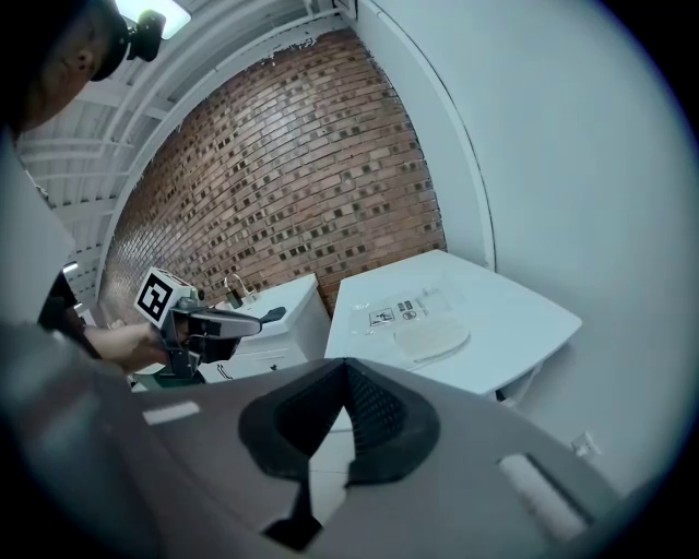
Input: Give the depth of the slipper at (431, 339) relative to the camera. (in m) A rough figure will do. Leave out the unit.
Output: 0.34
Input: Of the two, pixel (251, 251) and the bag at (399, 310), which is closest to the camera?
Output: bag at (399, 310)
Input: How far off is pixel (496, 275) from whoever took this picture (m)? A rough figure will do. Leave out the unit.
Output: 0.44
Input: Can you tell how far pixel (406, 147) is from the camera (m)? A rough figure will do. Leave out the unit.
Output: 0.75
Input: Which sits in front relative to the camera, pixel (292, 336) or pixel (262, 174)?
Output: pixel (292, 336)
